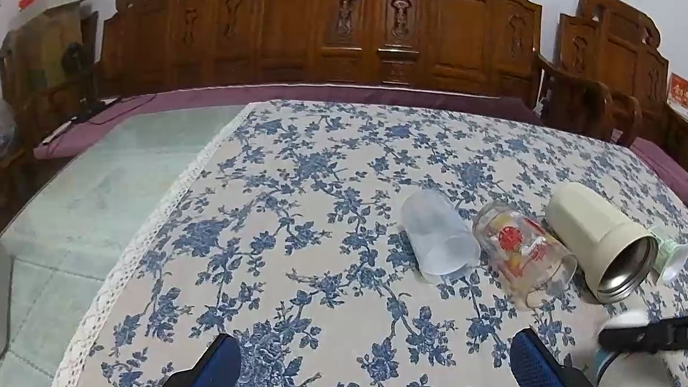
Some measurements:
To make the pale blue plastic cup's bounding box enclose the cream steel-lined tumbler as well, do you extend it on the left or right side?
Right.
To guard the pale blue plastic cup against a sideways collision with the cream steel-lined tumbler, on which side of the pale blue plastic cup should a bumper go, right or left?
Right.
